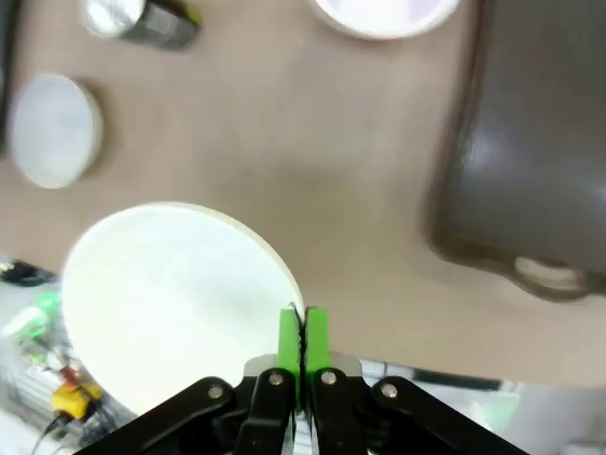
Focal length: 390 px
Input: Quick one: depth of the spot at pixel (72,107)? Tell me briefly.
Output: About 33.7 centimeters from the camera.
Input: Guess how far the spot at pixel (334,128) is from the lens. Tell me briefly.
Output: Somewhere near 33.0 centimeters.
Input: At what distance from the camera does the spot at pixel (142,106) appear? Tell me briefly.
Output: 34.5 centimeters or so.
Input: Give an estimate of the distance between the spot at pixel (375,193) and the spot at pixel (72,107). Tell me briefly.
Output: It comes to 31.3 centimeters.
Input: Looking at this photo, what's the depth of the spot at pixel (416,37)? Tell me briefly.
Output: Close to 29.6 centimeters.
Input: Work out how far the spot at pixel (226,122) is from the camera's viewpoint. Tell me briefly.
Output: Roughly 34.0 centimeters from the viewpoint.
